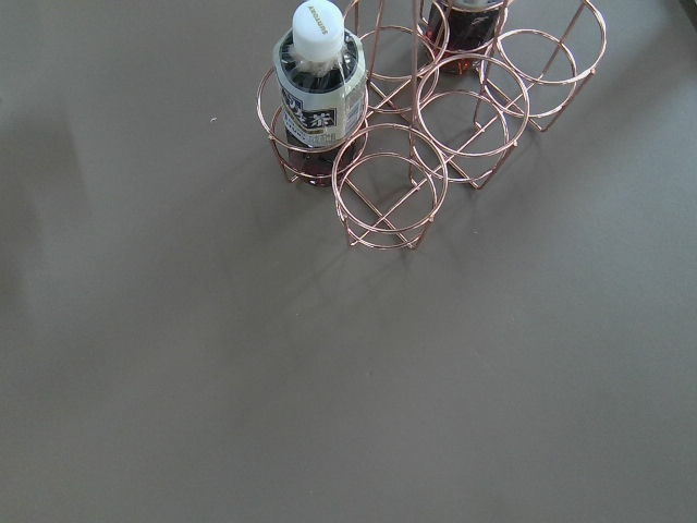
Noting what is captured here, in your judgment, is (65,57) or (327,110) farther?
(65,57)

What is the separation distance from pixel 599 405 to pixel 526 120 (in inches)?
10.44

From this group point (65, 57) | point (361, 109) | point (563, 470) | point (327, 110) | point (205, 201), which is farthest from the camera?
point (65, 57)

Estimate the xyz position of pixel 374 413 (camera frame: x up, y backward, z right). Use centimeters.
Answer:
(-13.4, -45.6, 2.3)

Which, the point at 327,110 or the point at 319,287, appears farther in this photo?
the point at 319,287

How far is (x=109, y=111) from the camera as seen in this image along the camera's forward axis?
1.696 feet

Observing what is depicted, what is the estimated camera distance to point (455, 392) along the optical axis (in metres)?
0.457

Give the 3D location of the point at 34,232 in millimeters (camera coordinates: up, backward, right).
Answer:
(31, -495, -308)

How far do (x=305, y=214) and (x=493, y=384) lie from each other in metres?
0.236

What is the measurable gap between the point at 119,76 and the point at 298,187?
22.5cm

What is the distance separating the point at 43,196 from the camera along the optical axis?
0.502 metres

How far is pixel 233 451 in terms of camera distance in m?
0.453

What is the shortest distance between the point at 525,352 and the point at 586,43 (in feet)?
1.060

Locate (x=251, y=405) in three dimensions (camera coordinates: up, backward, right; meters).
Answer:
(-0.128, -0.460, -0.089)

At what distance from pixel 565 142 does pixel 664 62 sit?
137mm

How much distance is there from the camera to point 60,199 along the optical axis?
19.70 inches

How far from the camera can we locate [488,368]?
46.1 centimetres

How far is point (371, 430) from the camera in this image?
0.453 meters

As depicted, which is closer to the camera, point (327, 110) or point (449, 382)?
point (327, 110)

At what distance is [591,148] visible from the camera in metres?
0.497

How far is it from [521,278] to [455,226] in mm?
78

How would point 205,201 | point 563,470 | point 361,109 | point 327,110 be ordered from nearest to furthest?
1. point 327,110
2. point 361,109
3. point 563,470
4. point 205,201

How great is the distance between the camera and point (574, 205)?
487 millimetres
